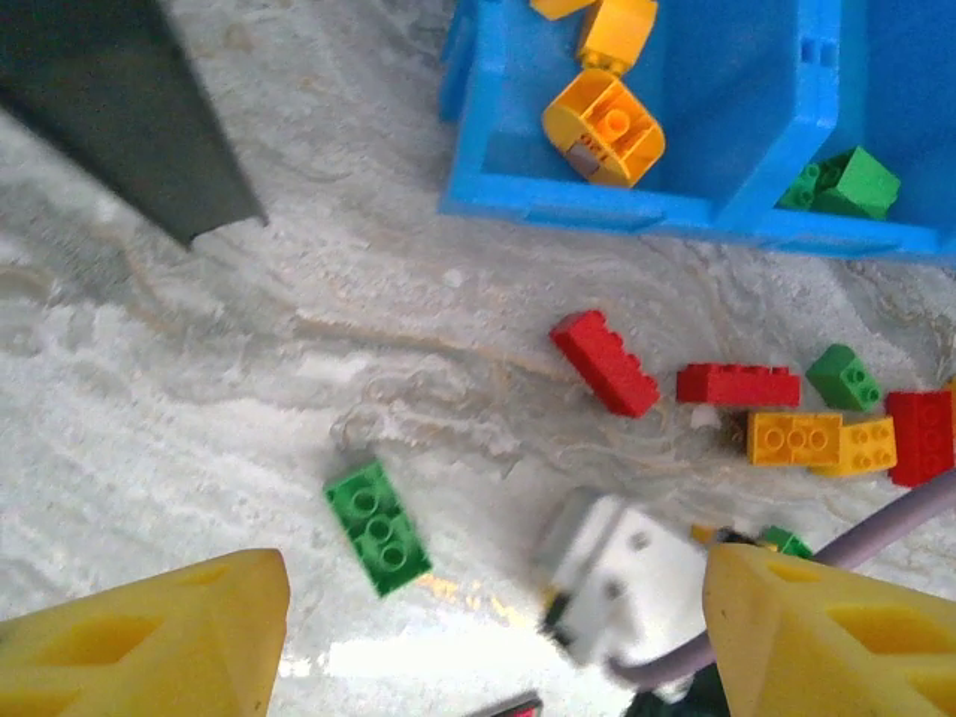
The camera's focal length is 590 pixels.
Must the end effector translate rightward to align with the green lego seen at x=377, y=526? no
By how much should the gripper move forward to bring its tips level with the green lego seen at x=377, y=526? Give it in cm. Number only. 16.6
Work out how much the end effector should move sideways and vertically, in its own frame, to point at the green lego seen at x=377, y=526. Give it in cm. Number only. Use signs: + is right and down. (-5.9, 13.6)
